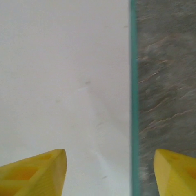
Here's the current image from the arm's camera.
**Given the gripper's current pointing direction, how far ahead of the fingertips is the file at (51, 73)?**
7.9 cm.

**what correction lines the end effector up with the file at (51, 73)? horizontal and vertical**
Left by 5.7 cm; up by 2.5 cm.

